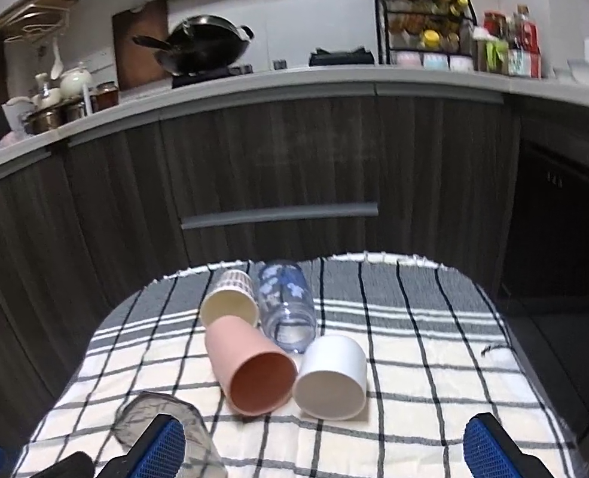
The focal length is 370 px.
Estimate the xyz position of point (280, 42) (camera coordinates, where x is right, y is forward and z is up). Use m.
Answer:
(-0.068, 1.339, 0.801)

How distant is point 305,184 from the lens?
1.008 metres

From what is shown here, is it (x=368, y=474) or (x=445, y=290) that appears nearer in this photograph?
(x=368, y=474)

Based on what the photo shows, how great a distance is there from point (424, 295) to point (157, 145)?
0.838 m

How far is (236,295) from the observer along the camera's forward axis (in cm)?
43.0

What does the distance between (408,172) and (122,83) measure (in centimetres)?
126.5

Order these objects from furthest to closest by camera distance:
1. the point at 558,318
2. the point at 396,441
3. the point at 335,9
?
the point at 335,9, the point at 558,318, the point at 396,441

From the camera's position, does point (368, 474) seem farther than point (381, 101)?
No

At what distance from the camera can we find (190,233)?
42.99 inches

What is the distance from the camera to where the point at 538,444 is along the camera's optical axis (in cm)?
24.2

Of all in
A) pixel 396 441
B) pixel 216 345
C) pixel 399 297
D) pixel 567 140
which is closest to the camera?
pixel 396 441

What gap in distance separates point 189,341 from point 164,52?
38.47 inches

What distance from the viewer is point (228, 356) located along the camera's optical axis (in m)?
0.328

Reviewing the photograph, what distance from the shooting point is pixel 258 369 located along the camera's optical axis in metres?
0.348

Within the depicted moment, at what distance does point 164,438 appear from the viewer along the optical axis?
9.1 cm

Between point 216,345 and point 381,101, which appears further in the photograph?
point 381,101

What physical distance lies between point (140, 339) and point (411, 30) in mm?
1355

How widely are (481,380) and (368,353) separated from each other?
0.432ft

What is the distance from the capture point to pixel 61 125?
1.361 metres

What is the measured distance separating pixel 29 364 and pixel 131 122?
730mm

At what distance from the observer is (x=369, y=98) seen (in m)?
0.895

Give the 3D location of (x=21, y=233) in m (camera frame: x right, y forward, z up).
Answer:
(-0.756, 0.823, 0.061)

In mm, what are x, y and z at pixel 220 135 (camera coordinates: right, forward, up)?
(-200, 967, 286)
